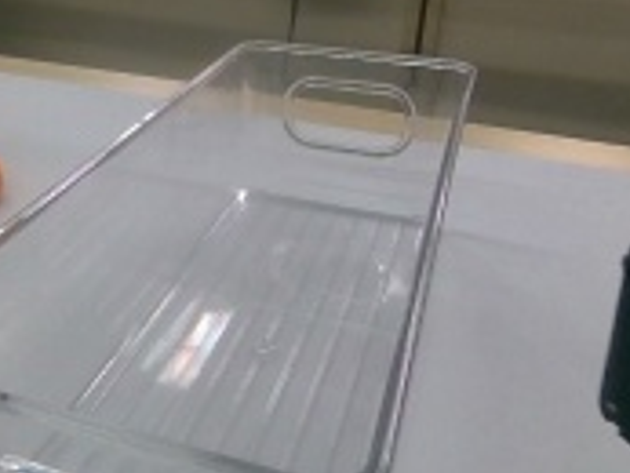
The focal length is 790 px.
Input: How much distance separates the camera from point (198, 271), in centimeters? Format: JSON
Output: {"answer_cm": 31.5}
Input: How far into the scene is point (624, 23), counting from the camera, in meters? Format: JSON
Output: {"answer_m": 1.493}
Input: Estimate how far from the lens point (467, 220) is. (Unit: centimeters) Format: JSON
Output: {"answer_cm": 37.7}
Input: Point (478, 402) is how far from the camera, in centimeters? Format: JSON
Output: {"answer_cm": 26.3}
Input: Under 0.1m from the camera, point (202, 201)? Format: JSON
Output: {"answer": false}
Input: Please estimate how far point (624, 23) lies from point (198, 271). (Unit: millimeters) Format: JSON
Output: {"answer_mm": 1363}
